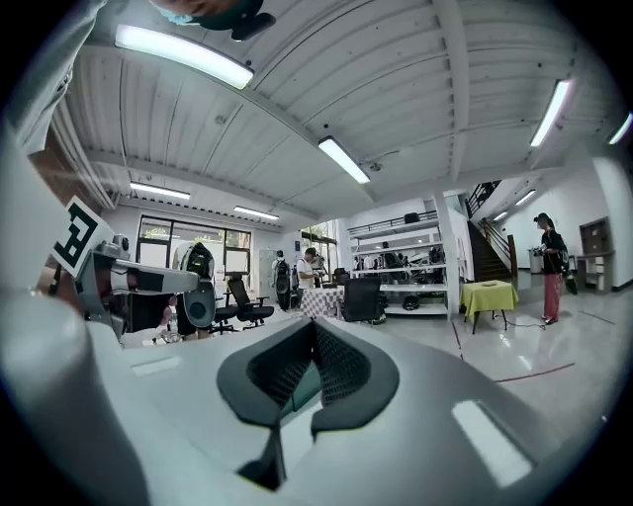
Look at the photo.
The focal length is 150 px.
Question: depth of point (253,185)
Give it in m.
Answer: around 2.929m

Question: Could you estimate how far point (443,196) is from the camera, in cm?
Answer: around 255.6cm

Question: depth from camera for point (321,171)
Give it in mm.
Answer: around 2643mm

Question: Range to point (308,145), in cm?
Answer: around 167.5cm

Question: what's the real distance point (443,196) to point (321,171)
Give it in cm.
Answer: around 267.4cm

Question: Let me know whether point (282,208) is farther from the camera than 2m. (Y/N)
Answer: Y

